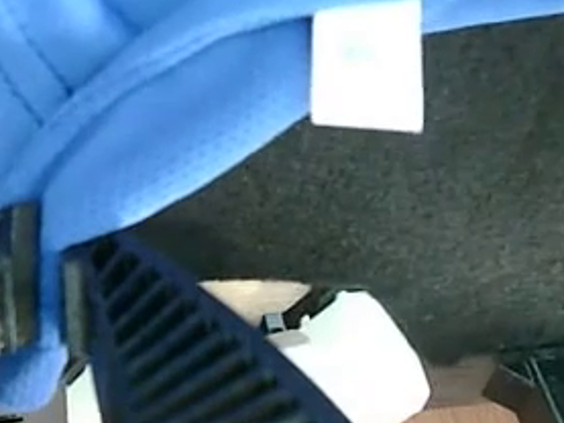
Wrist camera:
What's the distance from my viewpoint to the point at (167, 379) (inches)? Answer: 4 in.
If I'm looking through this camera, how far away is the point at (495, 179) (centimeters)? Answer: 24 cm.
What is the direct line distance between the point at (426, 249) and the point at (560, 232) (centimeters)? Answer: 4 cm.
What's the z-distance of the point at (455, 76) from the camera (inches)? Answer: 8 in.
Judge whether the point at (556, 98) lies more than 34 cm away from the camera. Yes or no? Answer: No.
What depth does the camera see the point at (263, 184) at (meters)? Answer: 0.21 m.
